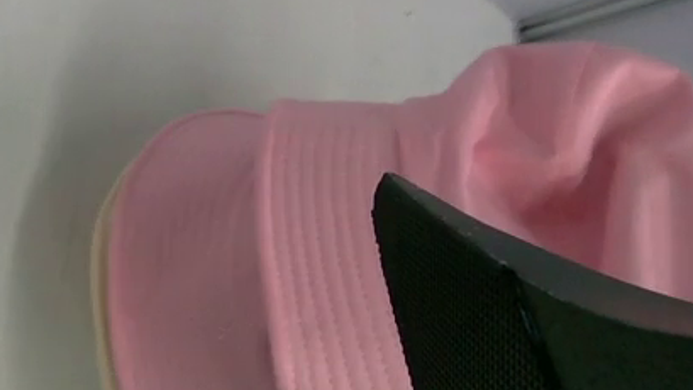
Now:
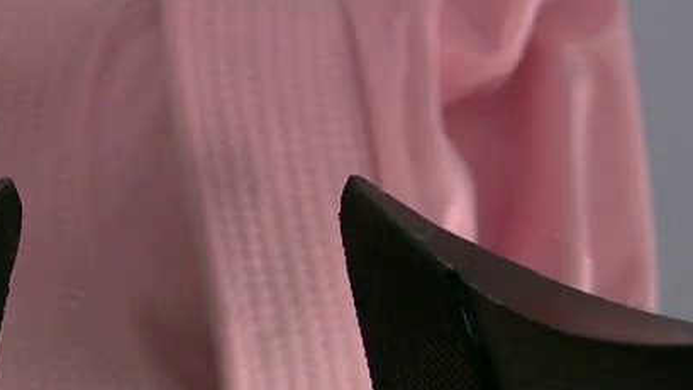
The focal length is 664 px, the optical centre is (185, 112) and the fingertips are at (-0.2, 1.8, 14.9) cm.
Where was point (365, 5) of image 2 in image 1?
[410, 126]
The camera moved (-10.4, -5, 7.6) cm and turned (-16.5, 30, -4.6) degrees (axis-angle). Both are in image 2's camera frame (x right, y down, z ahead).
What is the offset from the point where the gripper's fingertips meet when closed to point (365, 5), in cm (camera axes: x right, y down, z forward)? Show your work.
In image 1: (410, 126)
Lens distortion: small
Corrected for the turn = (410, 126) rotated by (16.5, -30, 4.6) degrees = (58, -67)
Disparity in x = 58 - 365 = -307 px
Pixels from centre = 58 - 185 = -127 px
Depth = (focal length · move right - pixels from centre · move ahead) / disparity = (664 · (-10.4) - (-127) · 7.6) / (-307) = (-6905.6 - (-965.2)) / (-307) = -5940.4 / (-307) = 19.3 cm
Right of the camera = (x - centre x) · depth / focal length = (365 - 185) · 19.3 / 664 = 5.2 cm
Down from the camera = (y - centre y) · depth / focal length = (5 - 112) · 19.3 / 664 = -3.1 cm
Offset = (right, down, depth) - fingertips = (5.2, -3.1, 19.3) - (-0.2, 1.8, 14.9) = (5.4, -4.9, 4.4) cm
Between the fingers? no
